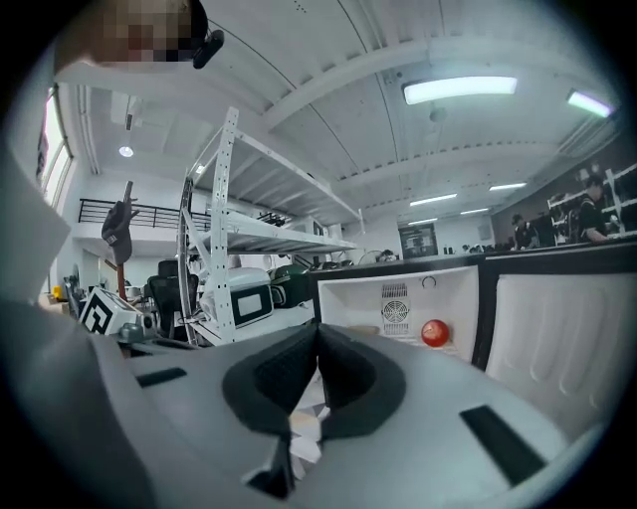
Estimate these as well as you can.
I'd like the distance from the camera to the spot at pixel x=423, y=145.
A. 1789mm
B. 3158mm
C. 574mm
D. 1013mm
A
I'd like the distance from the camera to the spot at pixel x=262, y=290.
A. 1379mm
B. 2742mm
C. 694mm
C
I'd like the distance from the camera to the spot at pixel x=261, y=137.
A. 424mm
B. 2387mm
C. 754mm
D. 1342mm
D
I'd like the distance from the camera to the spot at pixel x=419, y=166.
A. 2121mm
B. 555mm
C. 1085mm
A
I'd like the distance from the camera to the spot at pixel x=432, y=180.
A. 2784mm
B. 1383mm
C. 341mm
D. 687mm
A
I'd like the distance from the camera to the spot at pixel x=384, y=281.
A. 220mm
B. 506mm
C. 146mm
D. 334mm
B
